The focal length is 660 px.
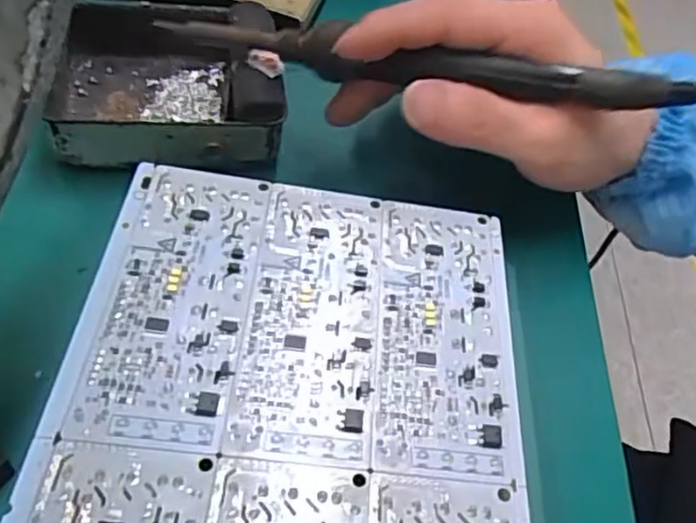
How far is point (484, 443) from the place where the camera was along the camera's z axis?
19.6cm

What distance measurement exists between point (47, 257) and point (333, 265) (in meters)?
0.10

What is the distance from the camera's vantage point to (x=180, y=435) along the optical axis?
0.608 feet

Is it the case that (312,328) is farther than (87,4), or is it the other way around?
(87,4)

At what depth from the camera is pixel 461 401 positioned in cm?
20.4

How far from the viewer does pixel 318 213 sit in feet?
0.79

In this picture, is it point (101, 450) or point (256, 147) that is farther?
point (256, 147)

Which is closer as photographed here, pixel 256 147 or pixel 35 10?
pixel 35 10

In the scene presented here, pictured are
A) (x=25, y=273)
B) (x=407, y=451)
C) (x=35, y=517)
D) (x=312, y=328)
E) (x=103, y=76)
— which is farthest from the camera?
(x=103, y=76)

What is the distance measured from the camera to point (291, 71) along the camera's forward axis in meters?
0.27

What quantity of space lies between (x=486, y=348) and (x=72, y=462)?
127 millimetres

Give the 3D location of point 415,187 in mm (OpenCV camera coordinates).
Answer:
(32, -35, 313)

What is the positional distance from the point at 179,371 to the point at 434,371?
78mm

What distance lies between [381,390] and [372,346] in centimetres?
1.5

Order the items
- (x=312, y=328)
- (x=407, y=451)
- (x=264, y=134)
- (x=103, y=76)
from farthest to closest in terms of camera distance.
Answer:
(x=103, y=76) > (x=264, y=134) > (x=312, y=328) > (x=407, y=451)

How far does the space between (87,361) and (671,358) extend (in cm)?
116.0

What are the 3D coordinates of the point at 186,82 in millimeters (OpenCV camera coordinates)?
(-74, -83, 308)

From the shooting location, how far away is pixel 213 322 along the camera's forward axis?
0.21 meters

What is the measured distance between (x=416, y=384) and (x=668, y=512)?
283 millimetres

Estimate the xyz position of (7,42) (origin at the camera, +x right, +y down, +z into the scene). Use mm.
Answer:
(-89, -58, 178)

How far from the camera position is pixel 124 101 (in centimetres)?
29.7

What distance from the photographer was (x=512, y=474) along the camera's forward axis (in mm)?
191

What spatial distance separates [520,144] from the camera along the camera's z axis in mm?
240
